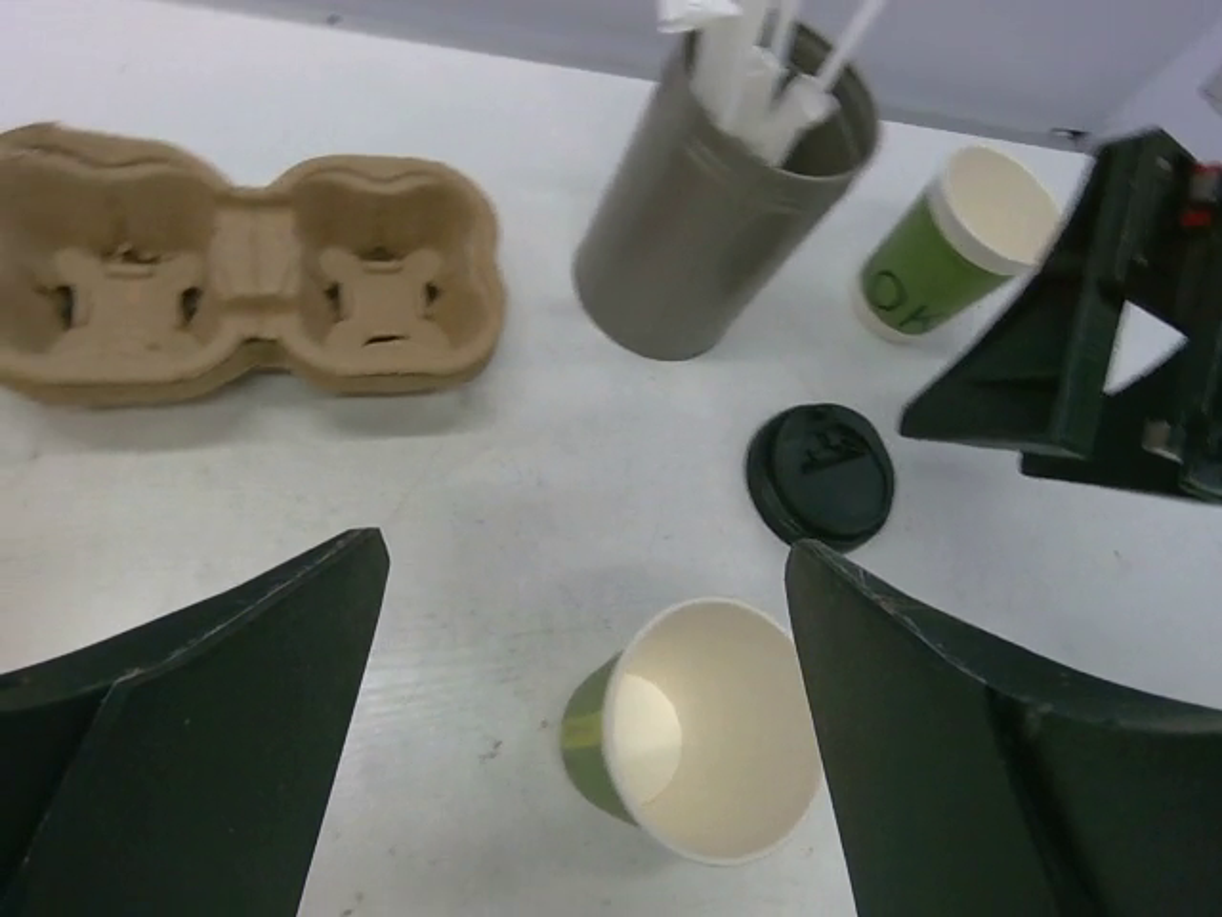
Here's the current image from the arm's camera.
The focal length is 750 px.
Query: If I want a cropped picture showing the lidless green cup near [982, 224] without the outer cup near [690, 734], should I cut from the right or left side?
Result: left
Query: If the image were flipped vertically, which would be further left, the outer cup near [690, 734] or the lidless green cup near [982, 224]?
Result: the outer cup
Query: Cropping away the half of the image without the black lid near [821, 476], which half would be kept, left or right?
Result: right
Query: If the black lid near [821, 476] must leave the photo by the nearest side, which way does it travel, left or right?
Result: right
